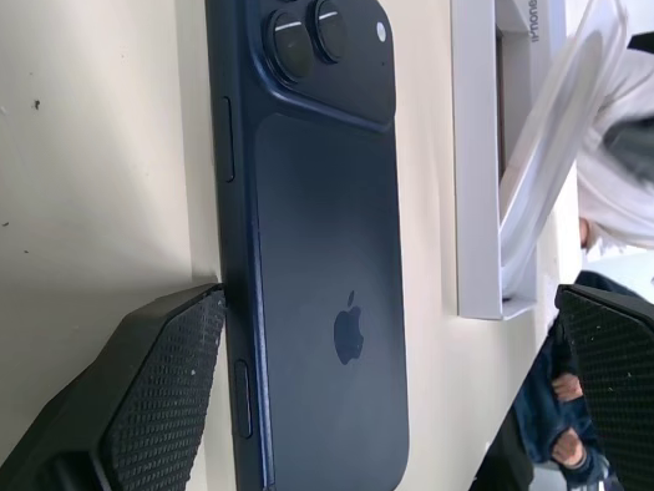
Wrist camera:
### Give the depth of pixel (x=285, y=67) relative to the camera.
about 10.9 centimetres

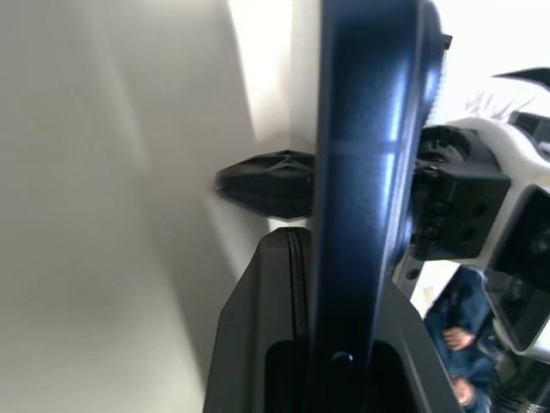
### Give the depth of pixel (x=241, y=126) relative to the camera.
about 12.3 centimetres

